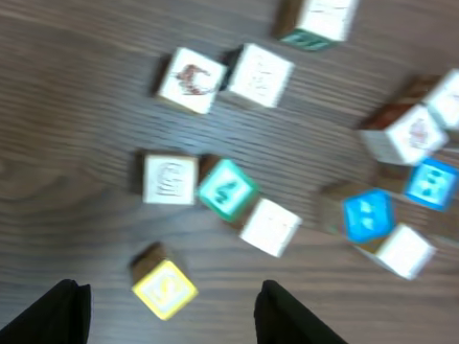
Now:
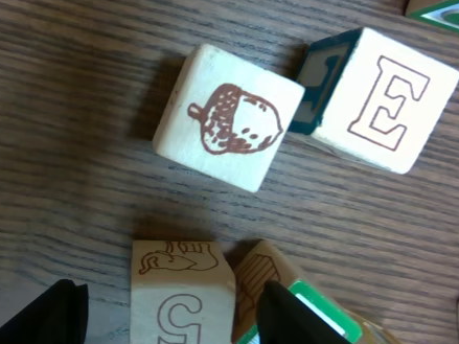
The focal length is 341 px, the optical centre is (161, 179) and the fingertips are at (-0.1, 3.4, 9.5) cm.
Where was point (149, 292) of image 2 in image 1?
[154, 160]
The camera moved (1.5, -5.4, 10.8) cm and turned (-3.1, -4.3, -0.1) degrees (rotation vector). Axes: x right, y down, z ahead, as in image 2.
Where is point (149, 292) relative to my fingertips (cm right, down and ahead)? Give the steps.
Same point in image 1: (154, 160)
Lens distortion: small
With the camera's turn undone = (154, 160) rotated by (3.1, 4.3, 0.1) degrees = (180, 141)
Disparity in y = 141 - 292 = -151 px
Pixels from centre = 141 - 179 = -38 px
Depth = (focal length * move down - pixels from centre * move ahead) / disparity = (341 * (-5.4) - (-38) * 10.8) / (-151) = (-1841.4 - (-410.4)) / (-151) = -1431 / (-151) = 9.5 cm
Right of the camera = (x - centre x) * depth / focal length = (149 - 161) * 9.5 / 341 = -0.3 cm
Down from the camera = (y - centre y) * depth / focal length = (292 - 179) * 9.5 / 341 = 3.1 cm
Offset = (right, down, depth) - fingertips = (-0.3, 3.1, 9.5) - (-0.1, 3.4, 9.5) = (-0.2, -0.3, 0.0) cm
Between the fingers? yes
